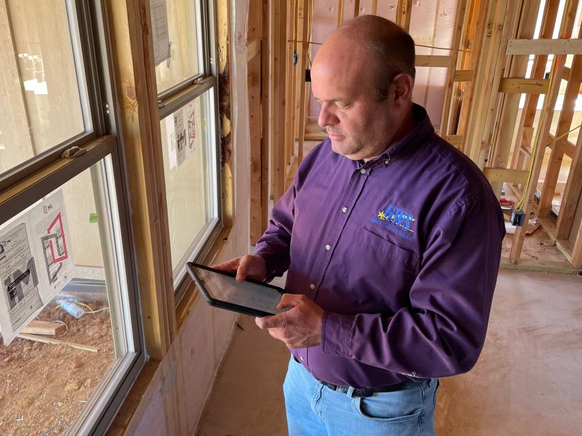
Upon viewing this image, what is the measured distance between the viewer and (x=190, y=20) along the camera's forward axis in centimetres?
205

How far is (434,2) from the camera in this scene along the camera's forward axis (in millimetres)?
6223

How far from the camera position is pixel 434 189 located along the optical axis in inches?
42.1

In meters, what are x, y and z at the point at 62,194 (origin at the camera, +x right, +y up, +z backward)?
(-0.55, 0.06, -1.17)

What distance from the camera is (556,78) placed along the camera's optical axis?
313cm

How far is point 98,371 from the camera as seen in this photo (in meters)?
1.46

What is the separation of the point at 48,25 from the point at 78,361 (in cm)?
92

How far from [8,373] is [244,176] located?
1.73 meters

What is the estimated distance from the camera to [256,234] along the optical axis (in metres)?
3.52

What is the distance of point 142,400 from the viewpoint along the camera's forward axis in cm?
146

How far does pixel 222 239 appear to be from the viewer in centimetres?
241

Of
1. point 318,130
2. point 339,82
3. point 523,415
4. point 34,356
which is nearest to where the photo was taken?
point 339,82

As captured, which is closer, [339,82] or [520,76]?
[339,82]

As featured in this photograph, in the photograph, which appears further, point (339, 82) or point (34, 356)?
point (34, 356)

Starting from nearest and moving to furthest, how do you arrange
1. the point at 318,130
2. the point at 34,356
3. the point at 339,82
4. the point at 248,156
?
1. the point at 339,82
2. the point at 34,356
3. the point at 248,156
4. the point at 318,130

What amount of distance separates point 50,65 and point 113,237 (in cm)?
49

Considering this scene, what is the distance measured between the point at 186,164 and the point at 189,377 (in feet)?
2.95

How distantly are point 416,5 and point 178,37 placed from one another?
5.19 m

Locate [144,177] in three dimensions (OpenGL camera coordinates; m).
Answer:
(-0.41, 0.11, -1.34)

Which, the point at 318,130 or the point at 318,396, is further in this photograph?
the point at 318,130

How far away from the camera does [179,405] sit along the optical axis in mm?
1869

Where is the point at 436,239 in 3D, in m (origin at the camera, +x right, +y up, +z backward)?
(0.31, -0.05, -1.05)

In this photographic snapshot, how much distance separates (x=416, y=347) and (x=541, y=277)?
2852 mm
